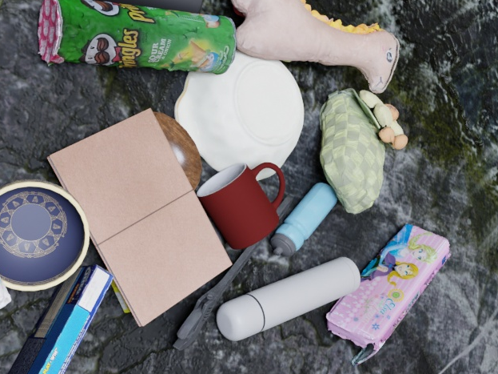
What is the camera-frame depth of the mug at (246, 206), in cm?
91.7
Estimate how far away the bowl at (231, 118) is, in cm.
95.9
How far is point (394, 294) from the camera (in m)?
1.05
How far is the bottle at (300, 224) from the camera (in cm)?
100.3
